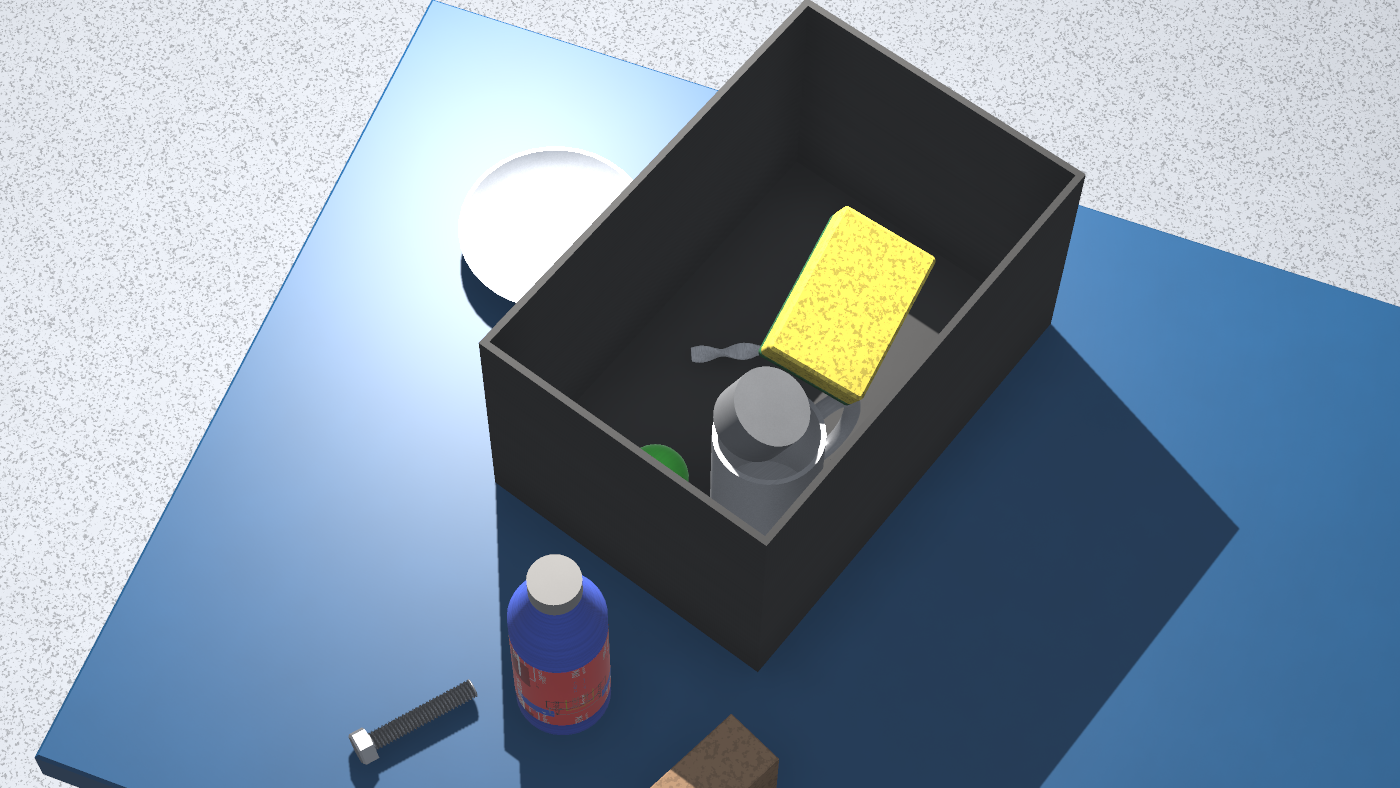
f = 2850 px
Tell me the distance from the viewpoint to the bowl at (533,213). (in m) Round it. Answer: 1.8 m
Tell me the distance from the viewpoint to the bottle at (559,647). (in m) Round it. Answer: 1.5 m
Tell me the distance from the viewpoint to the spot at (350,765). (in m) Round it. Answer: 1.6 m
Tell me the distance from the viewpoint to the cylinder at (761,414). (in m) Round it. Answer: 1.6 m
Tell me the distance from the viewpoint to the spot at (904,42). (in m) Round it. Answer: 2.9 m
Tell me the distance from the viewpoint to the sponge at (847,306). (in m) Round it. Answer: 1.6 m
